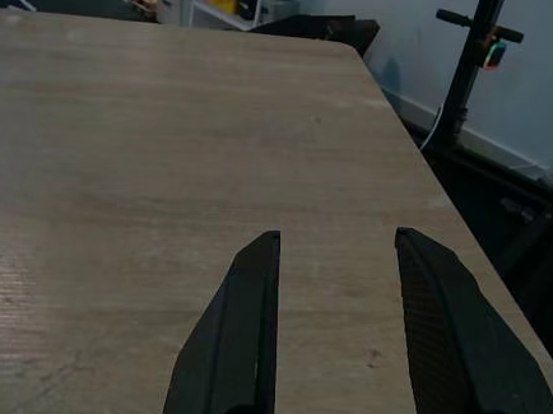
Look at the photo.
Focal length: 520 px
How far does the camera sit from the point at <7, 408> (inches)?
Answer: The distance between the lens and the point at <7, 408> is 8.5 inches.
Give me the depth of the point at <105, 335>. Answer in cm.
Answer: The depth of the point at <105, 335> is 25.3 centimeters.
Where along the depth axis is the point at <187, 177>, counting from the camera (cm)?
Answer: Along the camera's viewing axis, the point at <187, 177> is 38.3 centimeters out.
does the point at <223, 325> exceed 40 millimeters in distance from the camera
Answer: yes
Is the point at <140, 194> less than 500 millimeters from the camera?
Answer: yes
